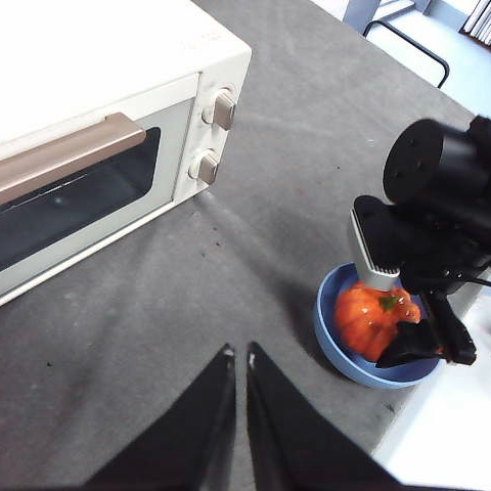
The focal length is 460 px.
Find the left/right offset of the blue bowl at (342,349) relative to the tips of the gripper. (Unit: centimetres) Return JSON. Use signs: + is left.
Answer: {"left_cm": -10.2}
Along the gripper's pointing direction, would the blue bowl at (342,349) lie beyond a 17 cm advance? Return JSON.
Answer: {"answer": true}
